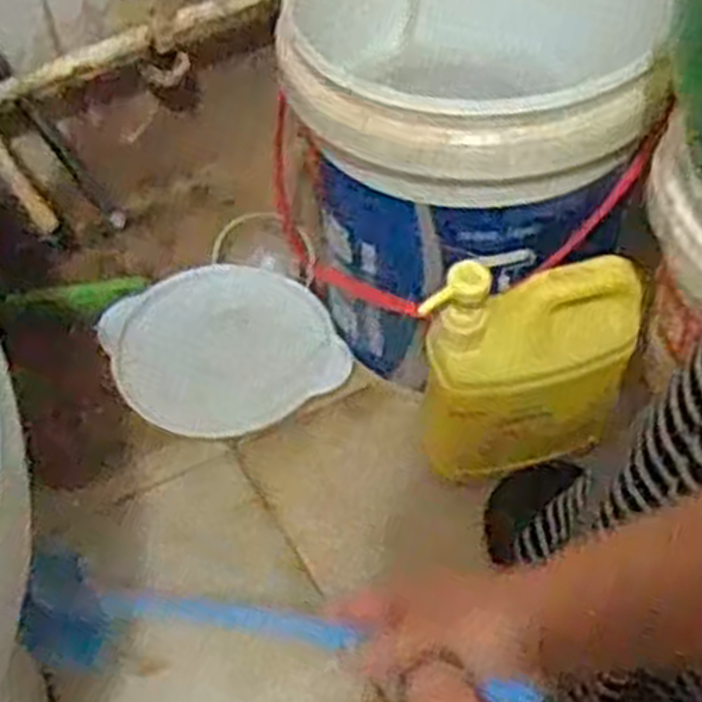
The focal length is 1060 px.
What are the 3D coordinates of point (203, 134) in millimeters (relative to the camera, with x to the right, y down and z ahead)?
(-163, -238, 1182)

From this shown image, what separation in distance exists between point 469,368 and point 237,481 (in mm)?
262

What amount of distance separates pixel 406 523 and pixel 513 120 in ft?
1.18

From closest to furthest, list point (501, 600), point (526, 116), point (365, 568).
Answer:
point (501, 600) → point (526, 116) → point (365, 568)

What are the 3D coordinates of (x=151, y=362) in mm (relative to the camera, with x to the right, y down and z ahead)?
(-186, 11, 983)

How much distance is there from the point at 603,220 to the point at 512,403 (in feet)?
0.50

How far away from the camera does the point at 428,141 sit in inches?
28.81

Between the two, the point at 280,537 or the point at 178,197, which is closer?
the point at 280,537

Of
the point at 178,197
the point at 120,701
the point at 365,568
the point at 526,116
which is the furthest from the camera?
the point at 178,197

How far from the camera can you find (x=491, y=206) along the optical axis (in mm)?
789

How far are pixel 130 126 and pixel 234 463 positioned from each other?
15.95 inches

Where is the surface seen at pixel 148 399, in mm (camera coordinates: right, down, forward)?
(-184, 44, 962)

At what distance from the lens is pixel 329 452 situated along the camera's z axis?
0.96 metres

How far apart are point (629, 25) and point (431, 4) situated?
0.537 feet

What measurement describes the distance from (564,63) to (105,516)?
556 mm

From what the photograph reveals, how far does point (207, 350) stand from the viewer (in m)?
1.01

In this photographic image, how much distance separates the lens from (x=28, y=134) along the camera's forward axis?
1030 mm

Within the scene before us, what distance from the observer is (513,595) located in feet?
1.48

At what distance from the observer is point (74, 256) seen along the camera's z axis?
1128 mm

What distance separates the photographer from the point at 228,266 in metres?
1.06

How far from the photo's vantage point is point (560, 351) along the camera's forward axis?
2.590 ft

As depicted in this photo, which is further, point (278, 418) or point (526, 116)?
point (278, 418)
